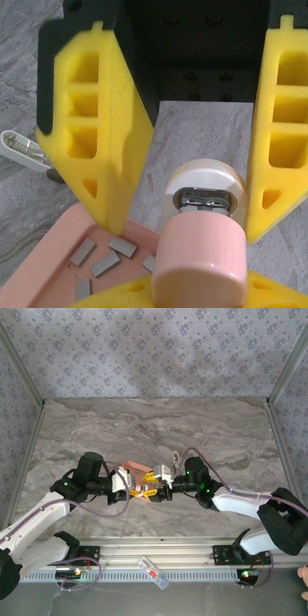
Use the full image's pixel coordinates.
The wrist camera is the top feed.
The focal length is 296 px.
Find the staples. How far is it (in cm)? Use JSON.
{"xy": [108, 258], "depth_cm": 26.8}
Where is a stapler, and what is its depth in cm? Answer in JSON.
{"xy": [199, 273], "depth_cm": 6.0}
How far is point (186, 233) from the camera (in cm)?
6.5
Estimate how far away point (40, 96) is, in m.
0.093
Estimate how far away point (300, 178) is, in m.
0.083
